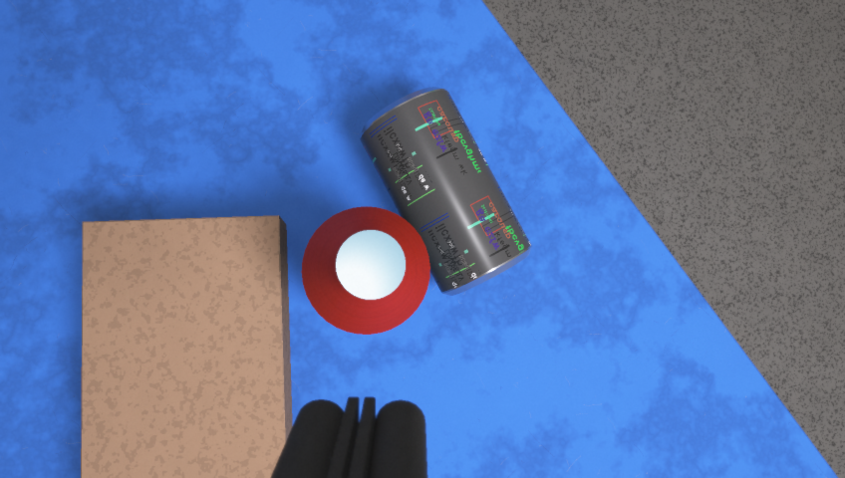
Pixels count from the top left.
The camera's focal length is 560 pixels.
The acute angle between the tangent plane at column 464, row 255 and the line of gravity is 63°.
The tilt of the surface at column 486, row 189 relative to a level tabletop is 32°.
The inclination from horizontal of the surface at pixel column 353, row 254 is 0°.
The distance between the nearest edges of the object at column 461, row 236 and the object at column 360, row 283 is 0.7 centimetres.
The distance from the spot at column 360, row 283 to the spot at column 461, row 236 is 10.9 centimetres.
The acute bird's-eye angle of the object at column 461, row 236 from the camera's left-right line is 62°.
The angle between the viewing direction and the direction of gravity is 10°.
